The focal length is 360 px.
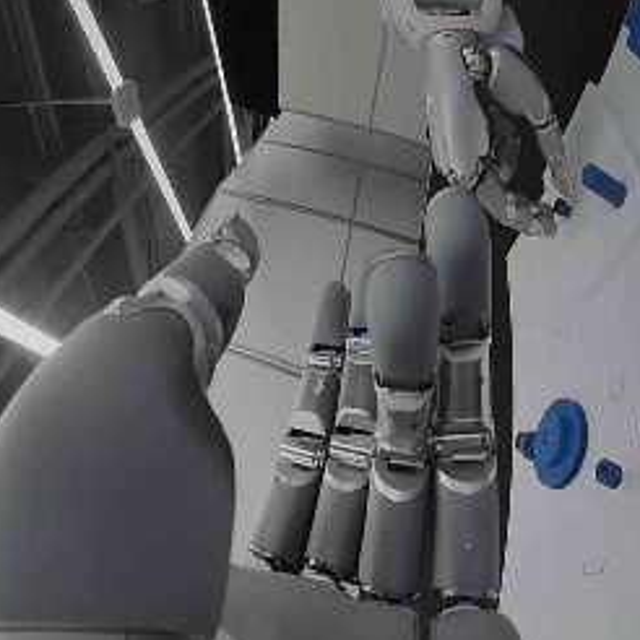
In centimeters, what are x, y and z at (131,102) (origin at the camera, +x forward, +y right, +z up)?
(156.0, -93.1, 94.7)

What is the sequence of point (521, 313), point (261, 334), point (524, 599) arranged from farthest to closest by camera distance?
point (261, 334), point (521, 313), point (524, 599)

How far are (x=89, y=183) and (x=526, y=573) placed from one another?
97.97 inches

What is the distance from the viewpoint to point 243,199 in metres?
1.990

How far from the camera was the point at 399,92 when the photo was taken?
1998 millimetres

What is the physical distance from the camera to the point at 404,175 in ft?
7.574

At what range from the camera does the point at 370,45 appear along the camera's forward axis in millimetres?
1824

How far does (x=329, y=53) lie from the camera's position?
74.96 inches

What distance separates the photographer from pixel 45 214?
1751mm

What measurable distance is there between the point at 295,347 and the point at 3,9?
2610 millimetres

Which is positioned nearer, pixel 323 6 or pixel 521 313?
pixel 521 313

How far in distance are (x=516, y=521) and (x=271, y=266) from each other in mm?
1603

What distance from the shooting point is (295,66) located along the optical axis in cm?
200.0

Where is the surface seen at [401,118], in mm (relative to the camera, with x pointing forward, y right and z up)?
(2119, 540, 1003)

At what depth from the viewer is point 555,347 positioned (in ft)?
1.024

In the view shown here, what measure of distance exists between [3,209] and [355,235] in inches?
90.28

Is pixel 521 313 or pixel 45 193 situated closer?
pixel 521 313

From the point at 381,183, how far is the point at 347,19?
82.1 cm

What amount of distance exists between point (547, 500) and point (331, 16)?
2.071 m

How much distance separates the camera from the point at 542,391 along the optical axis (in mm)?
319

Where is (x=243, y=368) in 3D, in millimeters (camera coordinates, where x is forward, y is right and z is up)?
(1465, -322, -160)

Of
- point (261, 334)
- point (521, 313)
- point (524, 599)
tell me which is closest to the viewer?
point (524, 599)

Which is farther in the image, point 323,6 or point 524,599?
point 323,6
